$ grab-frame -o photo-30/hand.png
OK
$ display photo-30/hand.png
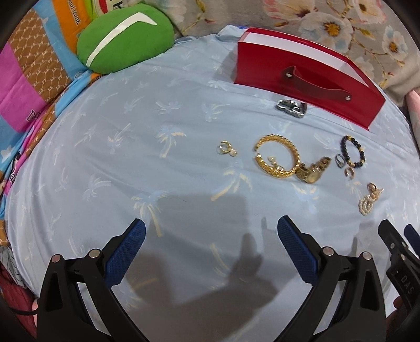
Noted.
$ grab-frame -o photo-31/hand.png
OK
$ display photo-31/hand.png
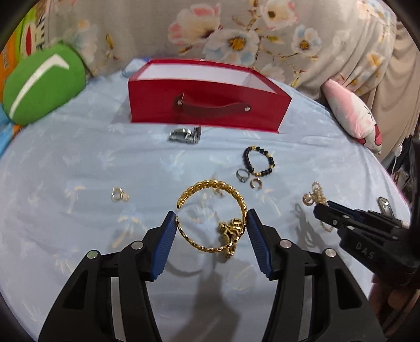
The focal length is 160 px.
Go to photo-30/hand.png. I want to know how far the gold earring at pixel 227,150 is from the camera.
Approx. 19.1 cm
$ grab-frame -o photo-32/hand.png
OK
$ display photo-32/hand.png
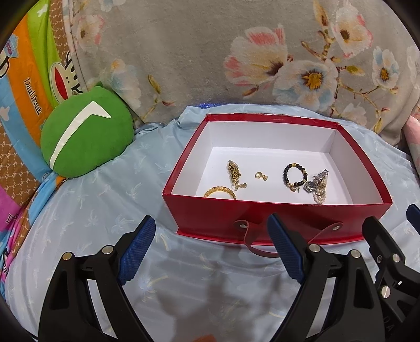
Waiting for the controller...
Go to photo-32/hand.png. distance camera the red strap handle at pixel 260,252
Approx. 15.1 cm
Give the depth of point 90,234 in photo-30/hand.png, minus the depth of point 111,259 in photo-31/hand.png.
7.1 cm
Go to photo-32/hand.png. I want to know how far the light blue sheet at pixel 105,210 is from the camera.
Approx. 27.8 cm
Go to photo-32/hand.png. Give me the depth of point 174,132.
Approx. 43.2 cm
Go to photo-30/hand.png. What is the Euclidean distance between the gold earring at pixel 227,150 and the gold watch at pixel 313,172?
Approx. 10.6 cm
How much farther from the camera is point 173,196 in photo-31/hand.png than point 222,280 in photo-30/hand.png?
7.1 cm
